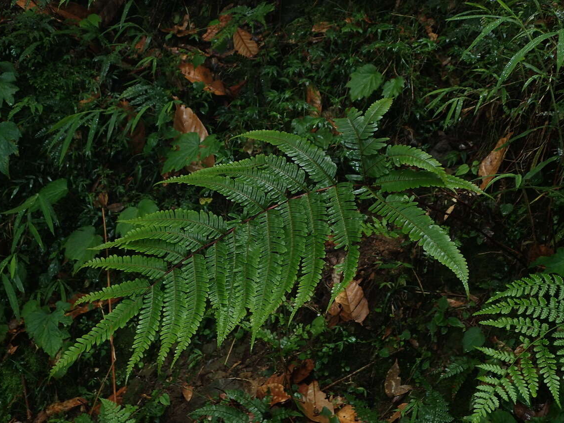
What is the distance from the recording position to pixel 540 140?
2.37m

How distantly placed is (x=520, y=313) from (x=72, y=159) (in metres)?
3.29

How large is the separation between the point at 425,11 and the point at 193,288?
8.45ft

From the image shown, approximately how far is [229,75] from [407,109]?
151cm

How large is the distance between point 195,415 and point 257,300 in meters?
1.20

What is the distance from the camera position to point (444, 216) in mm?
2479

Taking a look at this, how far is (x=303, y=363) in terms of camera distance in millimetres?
2530

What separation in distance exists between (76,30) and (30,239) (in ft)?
5.85

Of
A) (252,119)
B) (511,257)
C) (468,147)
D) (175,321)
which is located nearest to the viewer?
(175,321)

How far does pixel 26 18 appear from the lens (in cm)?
375

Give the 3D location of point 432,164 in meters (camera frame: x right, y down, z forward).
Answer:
(0.50, -0.16, 1.49)

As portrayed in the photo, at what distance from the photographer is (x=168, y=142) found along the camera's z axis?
343cm

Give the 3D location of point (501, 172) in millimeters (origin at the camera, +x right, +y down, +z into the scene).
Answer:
(1234, -217, 2498)

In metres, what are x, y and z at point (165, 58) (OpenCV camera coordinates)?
(-0.98, -1.28, 3.73)

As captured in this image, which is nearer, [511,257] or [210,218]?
[210,218]

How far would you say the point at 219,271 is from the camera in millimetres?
1569

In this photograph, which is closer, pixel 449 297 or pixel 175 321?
pixel 175 321

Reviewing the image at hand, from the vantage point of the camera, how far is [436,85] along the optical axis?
288 cm

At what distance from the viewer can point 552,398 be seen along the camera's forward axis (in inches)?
73.7

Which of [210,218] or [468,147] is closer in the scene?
[210,218]

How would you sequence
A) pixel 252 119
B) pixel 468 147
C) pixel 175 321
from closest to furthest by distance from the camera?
pixel 175 321
pixel 468 147
pixel 252 119

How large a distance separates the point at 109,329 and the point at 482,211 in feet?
6.32

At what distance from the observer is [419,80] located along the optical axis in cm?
288
